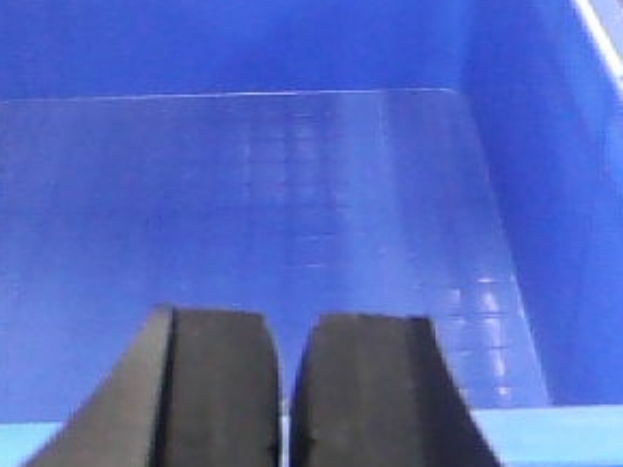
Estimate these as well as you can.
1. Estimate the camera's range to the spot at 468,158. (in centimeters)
~56.0 cm
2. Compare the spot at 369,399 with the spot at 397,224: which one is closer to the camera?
The spot at 369,399
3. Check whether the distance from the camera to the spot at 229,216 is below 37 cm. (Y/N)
N
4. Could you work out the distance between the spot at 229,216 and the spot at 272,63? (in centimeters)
~12.1 cm
